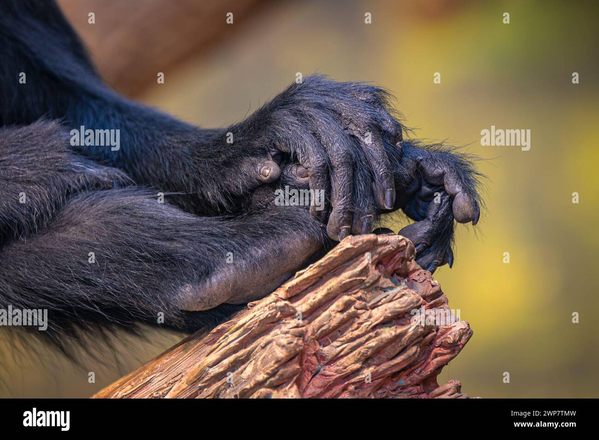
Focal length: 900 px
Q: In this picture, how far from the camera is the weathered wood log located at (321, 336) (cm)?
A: Maybe 54.0 cm.
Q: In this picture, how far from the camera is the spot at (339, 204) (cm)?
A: Maybe 56.1 cm.
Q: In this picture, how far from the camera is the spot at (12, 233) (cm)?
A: Maybe 58.8 cm.
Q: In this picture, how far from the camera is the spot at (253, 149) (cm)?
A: Maybe 60.2 cm.
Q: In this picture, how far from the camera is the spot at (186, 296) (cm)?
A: Maybe 55.1 cm.
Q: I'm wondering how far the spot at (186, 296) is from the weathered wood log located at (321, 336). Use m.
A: Best guess: 0.086 m.
